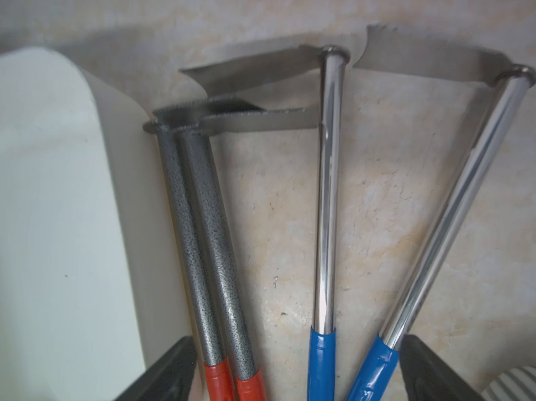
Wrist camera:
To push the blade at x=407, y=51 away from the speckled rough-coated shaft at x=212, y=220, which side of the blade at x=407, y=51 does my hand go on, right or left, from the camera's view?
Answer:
left
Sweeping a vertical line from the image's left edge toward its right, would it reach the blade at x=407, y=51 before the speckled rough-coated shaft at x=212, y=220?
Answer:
no
